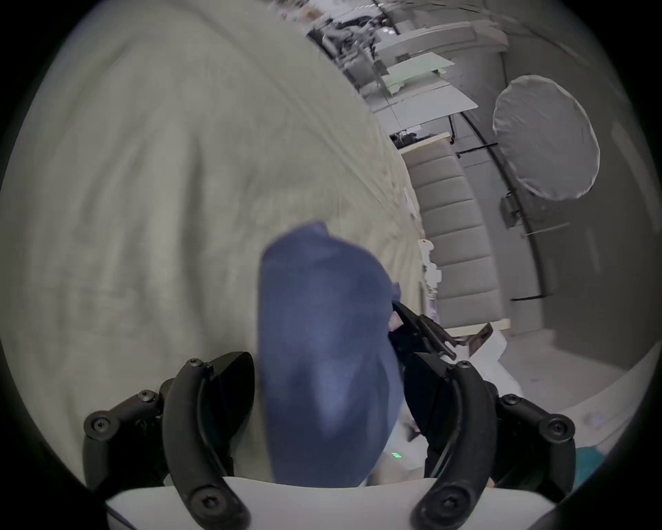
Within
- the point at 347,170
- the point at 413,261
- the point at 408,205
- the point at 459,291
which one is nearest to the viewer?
the point at 347,170

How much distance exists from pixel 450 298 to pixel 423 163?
31.32 inches

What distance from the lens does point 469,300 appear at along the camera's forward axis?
79.1 centimetres

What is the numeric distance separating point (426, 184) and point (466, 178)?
0.242 metres

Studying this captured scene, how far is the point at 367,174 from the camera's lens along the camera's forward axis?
1.075 ft

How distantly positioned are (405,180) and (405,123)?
221.6 centimetres

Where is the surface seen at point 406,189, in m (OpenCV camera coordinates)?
(0.321, -0.324, 0.759)

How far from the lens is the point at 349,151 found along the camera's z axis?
0.278 m

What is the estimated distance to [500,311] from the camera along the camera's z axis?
27.95 inches

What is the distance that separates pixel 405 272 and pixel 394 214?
0.462ft

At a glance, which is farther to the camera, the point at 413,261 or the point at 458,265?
the point at 458,265

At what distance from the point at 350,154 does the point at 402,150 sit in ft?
3.557

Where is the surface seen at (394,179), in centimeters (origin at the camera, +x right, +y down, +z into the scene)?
(20.0, -27.6, 56.6)

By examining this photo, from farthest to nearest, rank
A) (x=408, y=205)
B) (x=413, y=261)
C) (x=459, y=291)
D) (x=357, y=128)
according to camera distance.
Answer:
(x=459, y=291)
(x=408, y=205)
(x=413, y=261)
(x=357, y=128)

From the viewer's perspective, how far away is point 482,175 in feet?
17.947

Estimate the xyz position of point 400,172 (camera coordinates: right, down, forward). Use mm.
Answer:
(297, -399, 745)

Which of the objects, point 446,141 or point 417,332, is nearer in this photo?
point 417,332

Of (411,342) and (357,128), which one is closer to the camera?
(411,342)

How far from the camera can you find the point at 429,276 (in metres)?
0.777

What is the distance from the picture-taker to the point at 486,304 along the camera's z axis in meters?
0.744

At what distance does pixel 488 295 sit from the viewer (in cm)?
74.4

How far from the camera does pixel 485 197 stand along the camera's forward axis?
5.363 meters

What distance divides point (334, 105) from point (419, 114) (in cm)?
283.5
